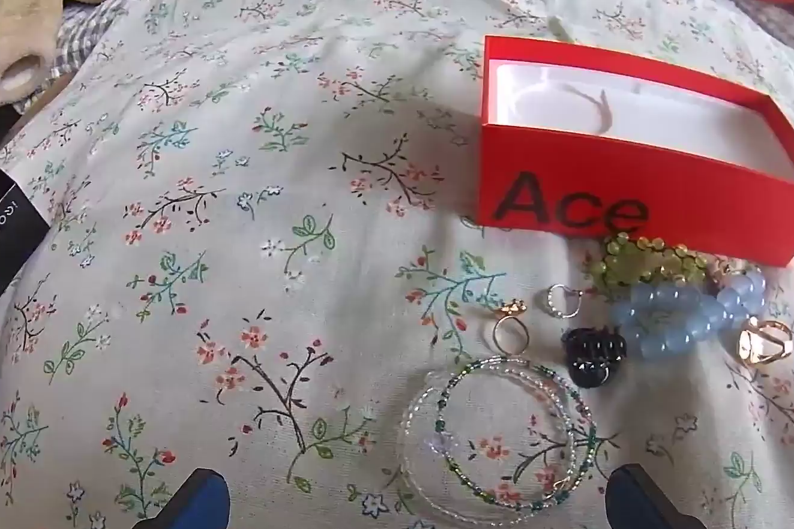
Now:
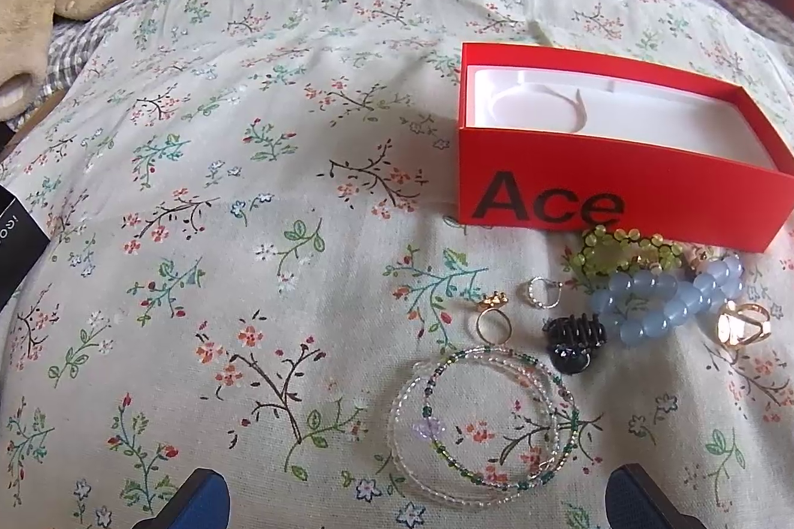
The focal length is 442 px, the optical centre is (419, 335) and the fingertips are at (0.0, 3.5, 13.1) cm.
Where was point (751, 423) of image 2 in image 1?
[768, 446]
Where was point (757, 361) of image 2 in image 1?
[776, 381]
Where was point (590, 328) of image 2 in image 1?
[611, 341]
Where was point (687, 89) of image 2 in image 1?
[711, 94]
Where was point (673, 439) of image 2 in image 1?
[692, 461]
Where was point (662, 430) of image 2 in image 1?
[681, 451]
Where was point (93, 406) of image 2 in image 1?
[88, 405]
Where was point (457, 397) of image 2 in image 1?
[472, 410]
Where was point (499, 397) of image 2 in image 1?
[514, 412]
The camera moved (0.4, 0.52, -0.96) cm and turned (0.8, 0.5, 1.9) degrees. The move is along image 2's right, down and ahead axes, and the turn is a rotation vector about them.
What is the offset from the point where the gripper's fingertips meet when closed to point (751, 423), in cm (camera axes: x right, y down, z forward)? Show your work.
In image 1: (768, 446)
Lens distortion: too large to triangulate
Depth by eye ≈ 15.0 cm
Right of the camera ≈ 14.5 cm
Down from the camera ≈ 3.9 cm
Offset = (right, down, depth) - fingertips = (14.5, 3.9, 15.0) - (0.0, 3.5, 13.1) = (14.5, 0.4, 1.9) cm
Between the fingers? no
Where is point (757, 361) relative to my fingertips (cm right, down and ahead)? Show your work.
In image 1: (776, 381)
Lens distortion: too large to triangulate
Depth by eye ≈ 16.6 cm
Right of the camera ≈ 16.2 cm
Down from the camera ≈ 1.3 cm
Offset = (right, down, depth) - fingertips = (16.2, 1.3, 16.6) - (0.0, 3.5, 13.1) = (16.2, -2.2, 3.5) cm
Between the fingers? no
